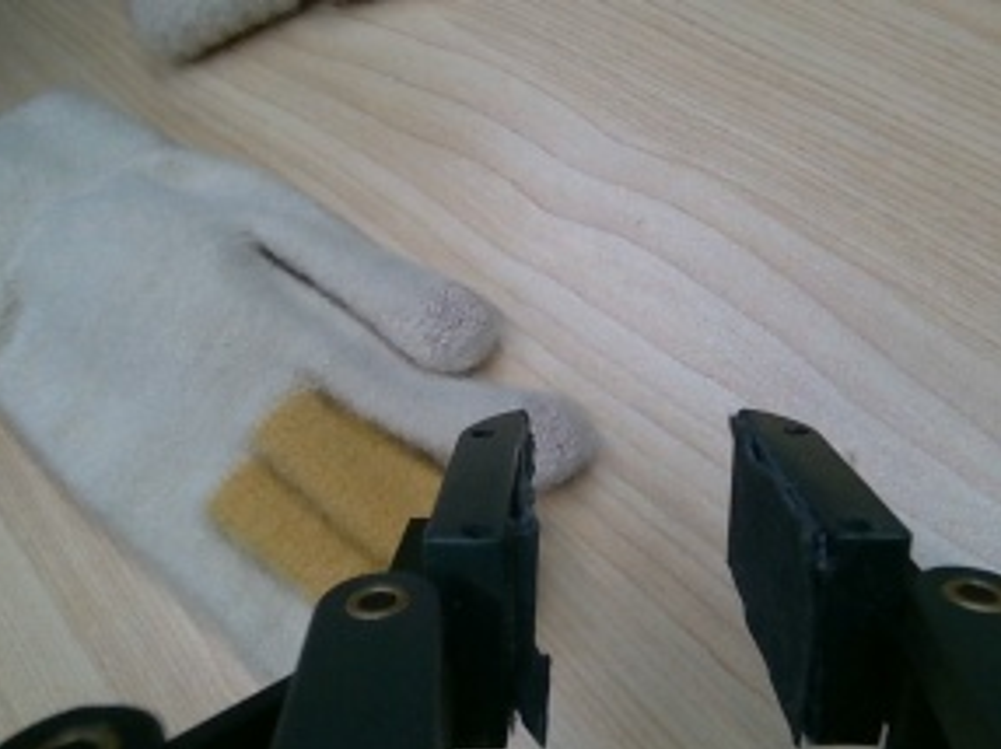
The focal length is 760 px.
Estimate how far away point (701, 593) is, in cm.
14.8
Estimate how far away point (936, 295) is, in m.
0.17
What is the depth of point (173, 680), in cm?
15.7
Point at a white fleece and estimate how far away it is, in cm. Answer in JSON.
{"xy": [92, 246], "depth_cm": 19.8}
